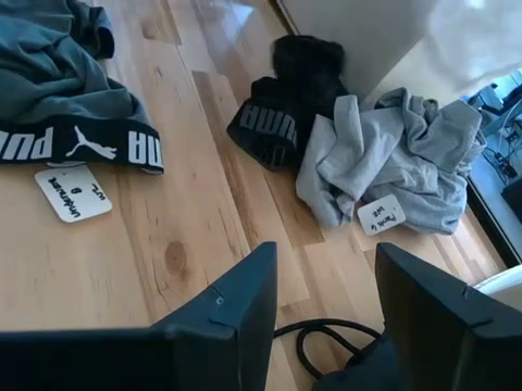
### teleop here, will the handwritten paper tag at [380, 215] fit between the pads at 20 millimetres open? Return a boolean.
false

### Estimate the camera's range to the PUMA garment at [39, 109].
257 millimetres

